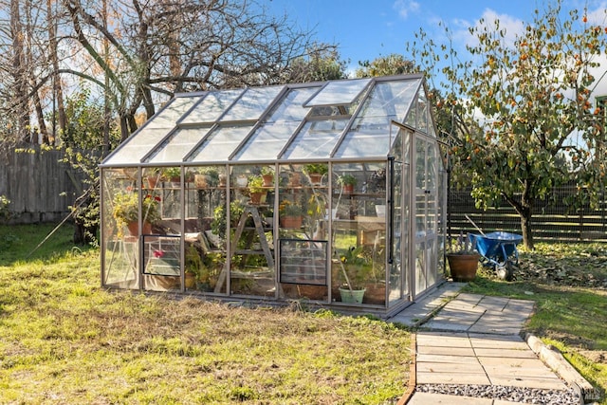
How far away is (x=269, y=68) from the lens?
11273 millimetres

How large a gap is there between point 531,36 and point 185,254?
794cm

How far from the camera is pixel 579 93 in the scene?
35.8 feet

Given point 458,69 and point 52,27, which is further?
point 458,69

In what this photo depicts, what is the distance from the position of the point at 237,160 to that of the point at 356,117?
4.99 feet

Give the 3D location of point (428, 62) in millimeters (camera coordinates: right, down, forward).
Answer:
(2656, -2989, 12648)

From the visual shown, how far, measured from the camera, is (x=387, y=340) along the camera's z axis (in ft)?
18.2

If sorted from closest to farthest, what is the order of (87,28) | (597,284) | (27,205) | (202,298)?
(202,298)
(597,284)
(87,28)
(27,205)

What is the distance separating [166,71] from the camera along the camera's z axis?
11180 millimetres

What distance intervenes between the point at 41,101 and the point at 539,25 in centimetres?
1076

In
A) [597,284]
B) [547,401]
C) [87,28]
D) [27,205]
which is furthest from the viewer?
[27,205]

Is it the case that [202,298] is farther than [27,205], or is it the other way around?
[27,205]

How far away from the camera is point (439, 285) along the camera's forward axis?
28.6 ft

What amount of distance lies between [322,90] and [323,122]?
0.82m

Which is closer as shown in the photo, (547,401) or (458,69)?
(547,401)

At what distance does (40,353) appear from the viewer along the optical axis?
16.7 ft

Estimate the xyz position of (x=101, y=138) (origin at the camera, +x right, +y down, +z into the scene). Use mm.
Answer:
(-5460, -1714, 16016)

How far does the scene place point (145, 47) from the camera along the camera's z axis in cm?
1038

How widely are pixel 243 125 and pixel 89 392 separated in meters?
4.52

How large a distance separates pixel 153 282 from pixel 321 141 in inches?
114

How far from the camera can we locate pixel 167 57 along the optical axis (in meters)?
11.1

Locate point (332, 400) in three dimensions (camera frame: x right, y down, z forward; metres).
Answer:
(0.19, 1.32, 3.94)

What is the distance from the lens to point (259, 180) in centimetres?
714
